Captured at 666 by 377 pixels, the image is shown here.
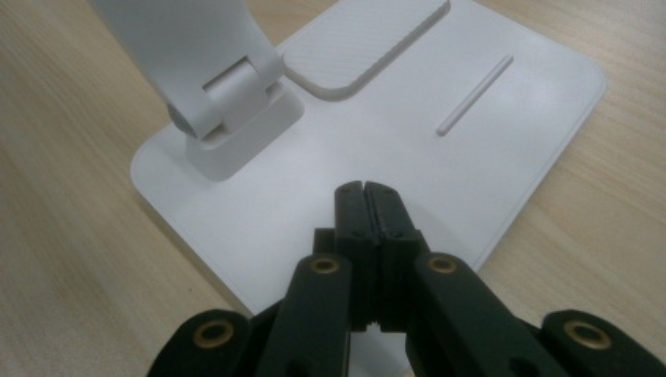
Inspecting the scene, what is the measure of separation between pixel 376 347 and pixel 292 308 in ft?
0.159

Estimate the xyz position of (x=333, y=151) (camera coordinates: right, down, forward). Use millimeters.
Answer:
(0, -14, 130)

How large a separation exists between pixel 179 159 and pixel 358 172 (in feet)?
0.222

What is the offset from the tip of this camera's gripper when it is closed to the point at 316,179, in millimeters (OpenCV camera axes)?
(-15, -10, 12)

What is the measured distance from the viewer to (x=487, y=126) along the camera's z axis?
0.134m

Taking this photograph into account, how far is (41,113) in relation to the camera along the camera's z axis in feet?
0.550

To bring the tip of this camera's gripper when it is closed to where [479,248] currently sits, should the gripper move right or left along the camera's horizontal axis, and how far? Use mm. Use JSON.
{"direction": "right", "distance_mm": 39}

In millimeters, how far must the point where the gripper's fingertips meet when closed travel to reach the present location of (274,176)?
35

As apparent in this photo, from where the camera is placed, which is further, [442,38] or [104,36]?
[104,36]

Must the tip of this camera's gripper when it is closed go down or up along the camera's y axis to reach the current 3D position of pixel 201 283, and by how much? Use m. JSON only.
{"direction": "down", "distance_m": 0.028}

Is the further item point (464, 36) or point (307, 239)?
point (464, 36)

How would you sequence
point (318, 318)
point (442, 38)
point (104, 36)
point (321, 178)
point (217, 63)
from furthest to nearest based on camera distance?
point (104, 36), point (442, 38), point (321, 178), point (217, 63), point (318, 318)

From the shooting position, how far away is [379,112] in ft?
0.451

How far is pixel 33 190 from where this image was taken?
0.479ft

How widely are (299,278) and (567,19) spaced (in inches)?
8.27

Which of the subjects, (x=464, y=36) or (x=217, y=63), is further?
(x=464, y=36)

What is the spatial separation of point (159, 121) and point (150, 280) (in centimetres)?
7.7

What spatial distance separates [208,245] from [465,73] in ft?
0.409

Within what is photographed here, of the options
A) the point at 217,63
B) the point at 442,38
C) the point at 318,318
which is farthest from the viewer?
the point at 442,38

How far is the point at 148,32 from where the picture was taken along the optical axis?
0.089m

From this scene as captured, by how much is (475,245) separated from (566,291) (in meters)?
0.038

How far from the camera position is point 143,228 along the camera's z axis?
13.5 cm

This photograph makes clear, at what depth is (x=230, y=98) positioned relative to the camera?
10.9 cm

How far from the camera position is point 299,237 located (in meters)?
0.114

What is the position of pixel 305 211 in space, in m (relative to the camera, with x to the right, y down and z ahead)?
(-0.009, 0.008, 0.119)

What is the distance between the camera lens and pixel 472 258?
0.362ft

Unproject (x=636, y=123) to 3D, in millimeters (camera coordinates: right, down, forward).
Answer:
(134, -29, 149)
